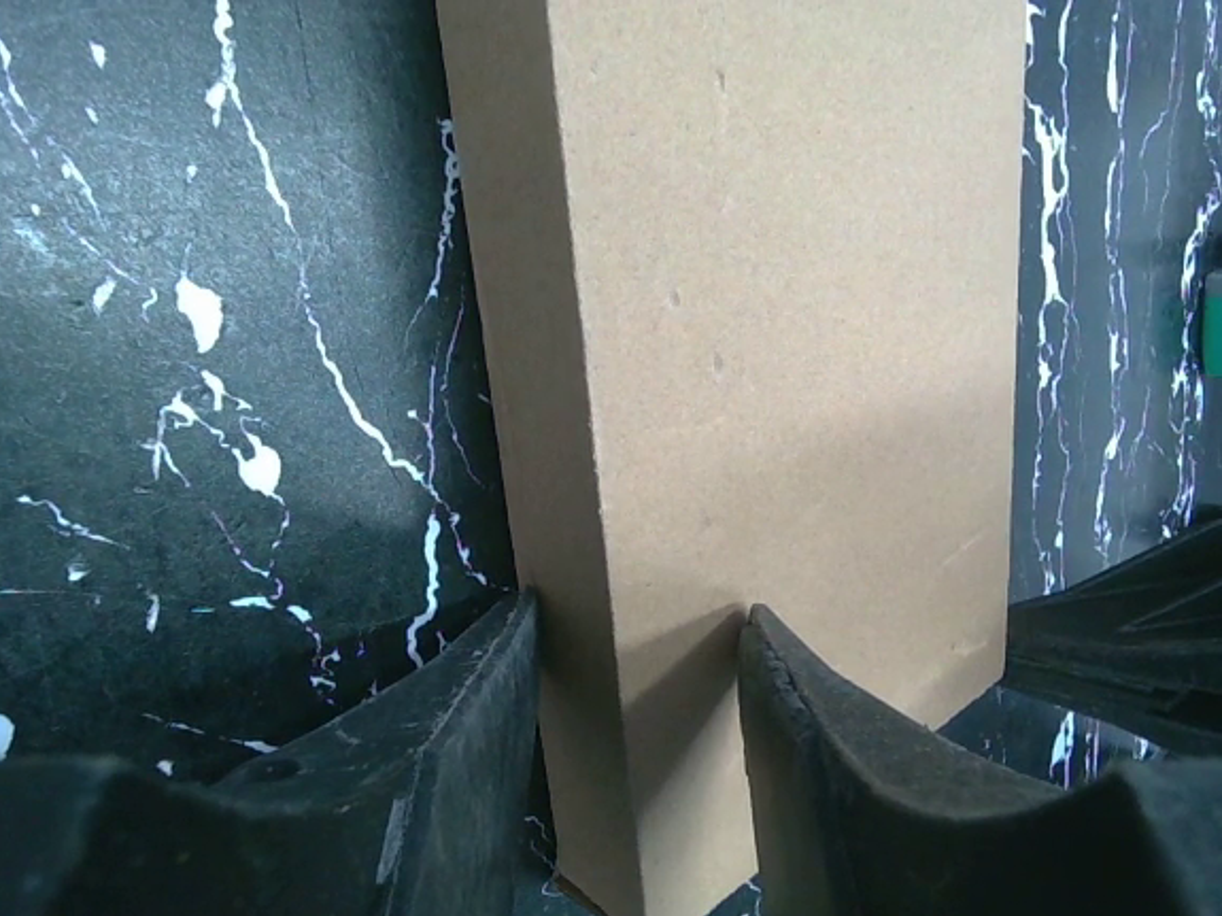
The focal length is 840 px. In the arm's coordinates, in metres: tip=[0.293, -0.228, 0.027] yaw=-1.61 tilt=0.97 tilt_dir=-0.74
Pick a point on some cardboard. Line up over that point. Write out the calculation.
Cardboard: pixel (742, 207)
Spot straight below the gripper: (635, 621)
Offset right in the picture ≈ 0.007 m
Offset up in the picture ≈ 0.069 m
Picture right, in the arm's axes = (cos(yaw), sin(yaw)) = (cos(-1.61), sin(-1.61)) = (-0.039, -0.999)
Picture up, in the arm's axes = (-sin(yaw), cos(yaw)) = (0.999, -0.039)
Move = offset right × picture right + offset up × picture up = 0.007 × (-0.039, -0.999) + 0.069 × (0.999, -0.039) = (0.069, -0.010) m
New position = tip + move = (0.293, -0.228) + (0.069, -0.010) = (0.362, -0.238) m
Length of the move = √(0.069² + (-0.010)²) = 0.070 m
Lined up before moving (within 0.02 m)? 0.070 ≥ 0.02, so no
